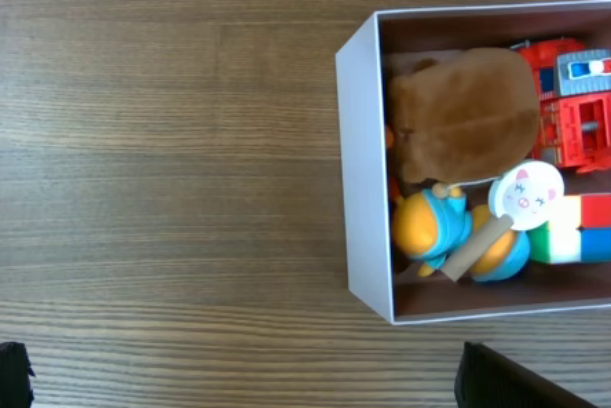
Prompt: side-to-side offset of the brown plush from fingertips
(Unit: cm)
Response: Should be 14.0 cm right.

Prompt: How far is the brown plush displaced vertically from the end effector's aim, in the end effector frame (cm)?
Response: You need 0.5 cm up.

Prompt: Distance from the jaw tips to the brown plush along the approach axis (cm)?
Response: 21.5 cm more.

